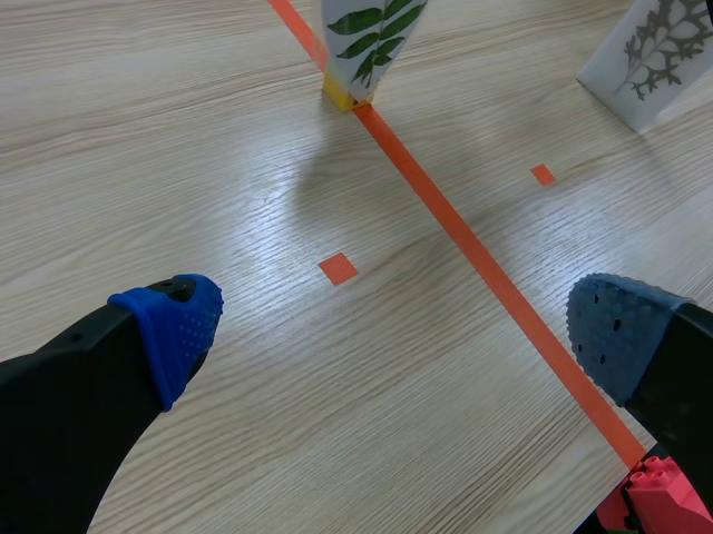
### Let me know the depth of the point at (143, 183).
The camera is 29.7 cm from the point at (143, 183).

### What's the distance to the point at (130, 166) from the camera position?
Approximately 30.1 cm.

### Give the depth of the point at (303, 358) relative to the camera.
It's about 26.5 cm away.

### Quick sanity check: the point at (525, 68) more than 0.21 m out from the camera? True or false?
true

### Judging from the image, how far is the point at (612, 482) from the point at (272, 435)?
Roughly 21.1 cm in a straight line.

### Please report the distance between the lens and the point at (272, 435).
The depth is 24.3 cm.

